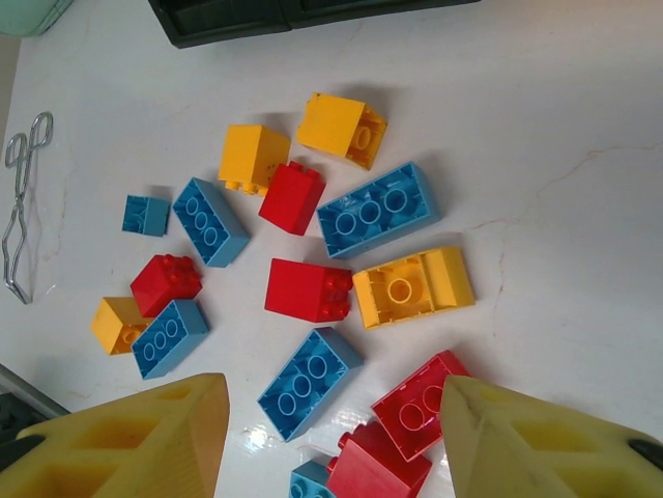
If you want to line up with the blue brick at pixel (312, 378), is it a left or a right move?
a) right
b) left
b
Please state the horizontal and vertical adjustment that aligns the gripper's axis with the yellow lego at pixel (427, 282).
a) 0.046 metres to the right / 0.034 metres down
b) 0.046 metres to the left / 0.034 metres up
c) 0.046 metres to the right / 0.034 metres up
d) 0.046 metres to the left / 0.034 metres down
a
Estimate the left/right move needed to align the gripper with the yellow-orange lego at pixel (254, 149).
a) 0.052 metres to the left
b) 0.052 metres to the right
a
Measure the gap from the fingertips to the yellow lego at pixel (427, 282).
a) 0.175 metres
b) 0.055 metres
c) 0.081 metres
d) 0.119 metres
d
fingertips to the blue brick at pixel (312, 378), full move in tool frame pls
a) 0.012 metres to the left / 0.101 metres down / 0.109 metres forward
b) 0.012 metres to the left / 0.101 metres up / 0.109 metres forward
a
